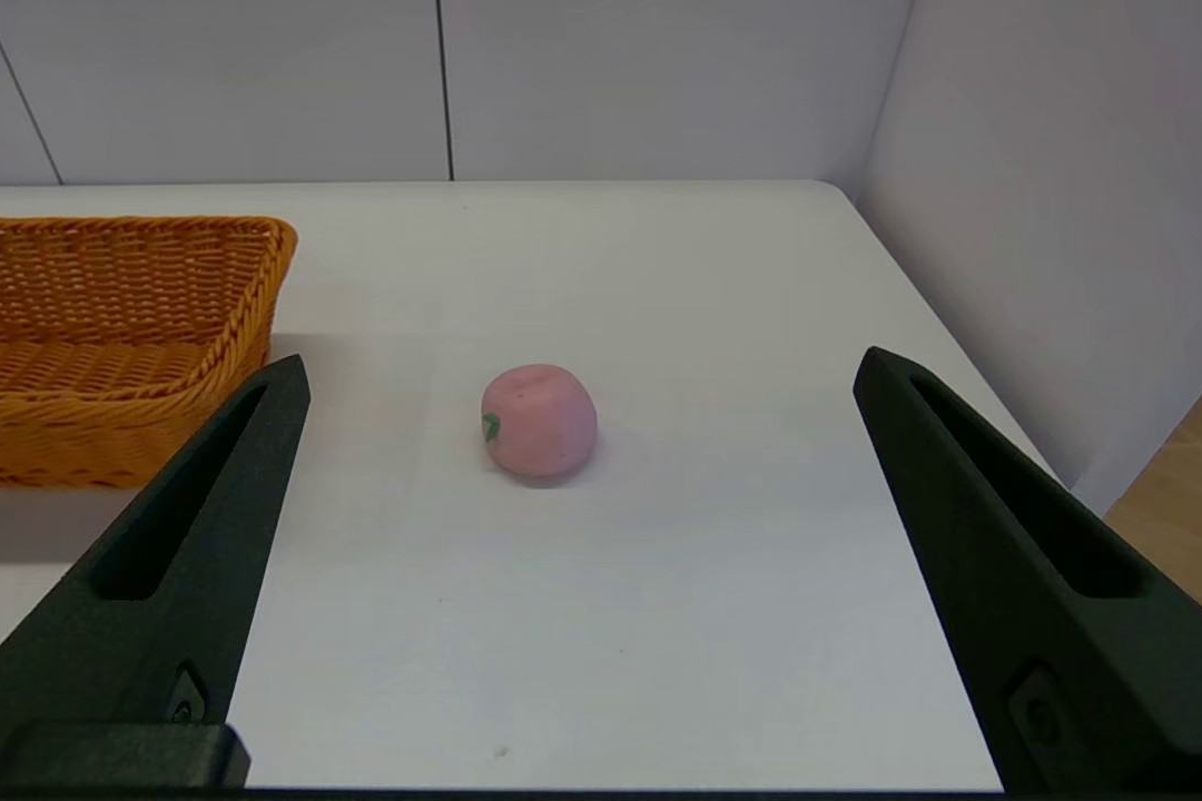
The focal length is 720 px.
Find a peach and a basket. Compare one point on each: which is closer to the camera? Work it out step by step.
Peach: pixel (538, 419), depth ≈ 37.2 cm
Basket: pixel (39, 334), depth ≈ 49.6 cm
Depths: 37.2 < 49.6
Closer to the camera: peach
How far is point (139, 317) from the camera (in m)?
0.486
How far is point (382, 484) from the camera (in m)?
0.405
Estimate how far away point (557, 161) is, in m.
0.696
